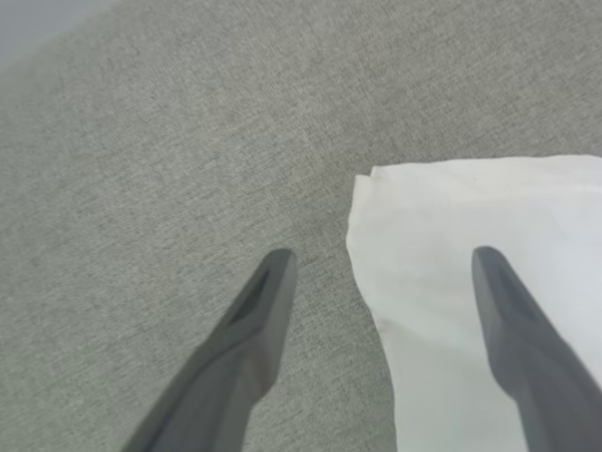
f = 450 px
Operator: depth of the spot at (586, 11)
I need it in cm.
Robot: The depth is 15.8 cm.
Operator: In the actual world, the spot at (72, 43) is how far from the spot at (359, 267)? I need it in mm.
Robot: Close to 176 mm.
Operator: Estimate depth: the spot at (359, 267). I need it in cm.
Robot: I'd estimate 15.9 cm.
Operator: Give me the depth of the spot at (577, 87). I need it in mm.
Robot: I'd say 153 mm.
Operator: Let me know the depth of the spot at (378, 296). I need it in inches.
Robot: I'd estimate 6.2 in.
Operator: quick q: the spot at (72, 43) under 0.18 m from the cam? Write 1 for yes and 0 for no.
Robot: 0
